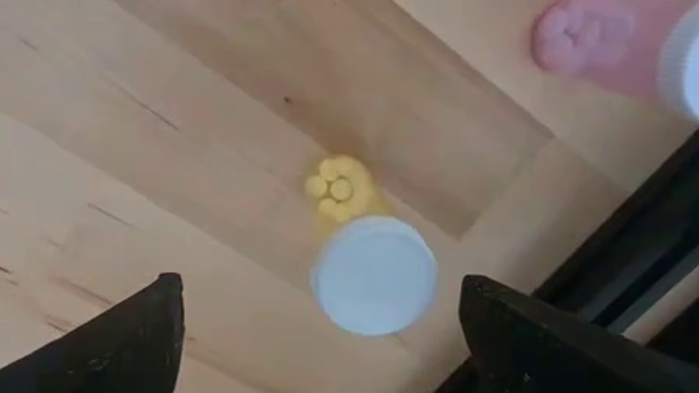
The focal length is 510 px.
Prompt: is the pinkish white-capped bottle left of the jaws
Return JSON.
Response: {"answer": false}

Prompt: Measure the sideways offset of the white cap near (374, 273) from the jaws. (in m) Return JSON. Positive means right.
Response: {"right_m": 0.008}

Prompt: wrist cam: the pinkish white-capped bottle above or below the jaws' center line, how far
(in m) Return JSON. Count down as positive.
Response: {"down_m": -0.050}

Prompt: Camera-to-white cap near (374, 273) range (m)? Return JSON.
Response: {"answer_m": 0.103}

